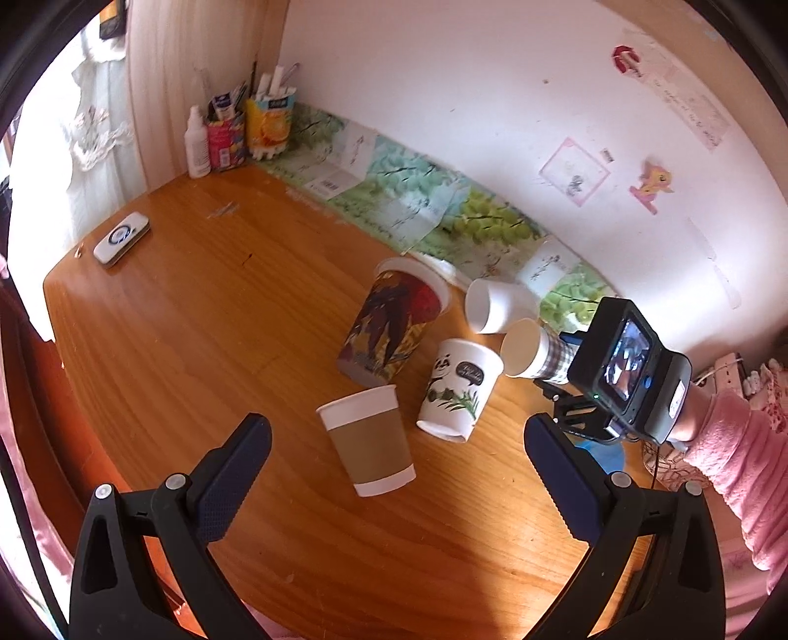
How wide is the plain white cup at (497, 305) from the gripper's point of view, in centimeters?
6.4 centimeters
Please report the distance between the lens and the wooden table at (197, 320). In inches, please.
11.2 inches
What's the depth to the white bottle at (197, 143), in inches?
13.5 inches
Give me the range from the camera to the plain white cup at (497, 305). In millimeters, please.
341 millimeters
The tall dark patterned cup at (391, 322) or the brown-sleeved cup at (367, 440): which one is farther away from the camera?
The tall dark patterned cup
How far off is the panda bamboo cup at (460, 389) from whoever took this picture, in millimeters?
265 millimeters
